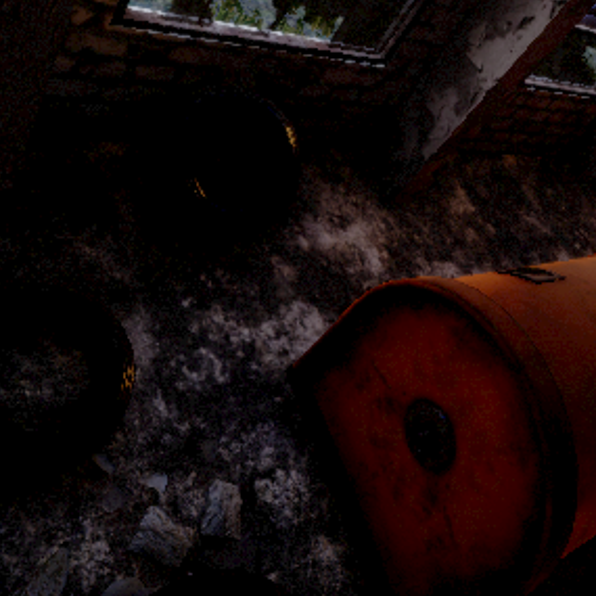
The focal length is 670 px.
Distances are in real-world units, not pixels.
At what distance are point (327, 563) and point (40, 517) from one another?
198 cm

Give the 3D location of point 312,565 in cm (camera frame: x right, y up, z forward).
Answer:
(15, -186, 527)

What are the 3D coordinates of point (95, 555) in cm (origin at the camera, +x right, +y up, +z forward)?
(-120, -153, 475)

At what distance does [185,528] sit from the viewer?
16.1ft

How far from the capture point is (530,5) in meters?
5.85

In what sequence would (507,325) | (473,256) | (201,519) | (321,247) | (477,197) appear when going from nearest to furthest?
(507,325)
(201,519)
(321,247)
(473,256)
(477,197)

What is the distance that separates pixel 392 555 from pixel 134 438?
6.70 ft

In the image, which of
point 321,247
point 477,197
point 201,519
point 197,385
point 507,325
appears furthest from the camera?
point 477,197

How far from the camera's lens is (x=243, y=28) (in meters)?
5.96

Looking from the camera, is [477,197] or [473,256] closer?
[473,256]

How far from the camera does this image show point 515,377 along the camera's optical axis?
13.5ft

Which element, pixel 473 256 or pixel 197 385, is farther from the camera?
pixel 473 256

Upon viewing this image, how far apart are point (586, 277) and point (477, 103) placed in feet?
7.71

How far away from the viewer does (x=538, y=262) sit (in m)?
8.63

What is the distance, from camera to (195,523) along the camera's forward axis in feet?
16.7

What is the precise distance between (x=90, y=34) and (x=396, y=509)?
13.9 ft

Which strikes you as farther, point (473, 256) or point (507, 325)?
point (473, 256)

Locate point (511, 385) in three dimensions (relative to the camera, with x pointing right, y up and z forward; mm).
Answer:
(1324, -527, 4137)

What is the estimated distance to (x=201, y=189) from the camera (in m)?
5.91

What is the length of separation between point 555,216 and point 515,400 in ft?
20.3

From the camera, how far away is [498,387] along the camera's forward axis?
4218mm

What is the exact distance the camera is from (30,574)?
4521mm

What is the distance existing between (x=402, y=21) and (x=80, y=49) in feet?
10.1
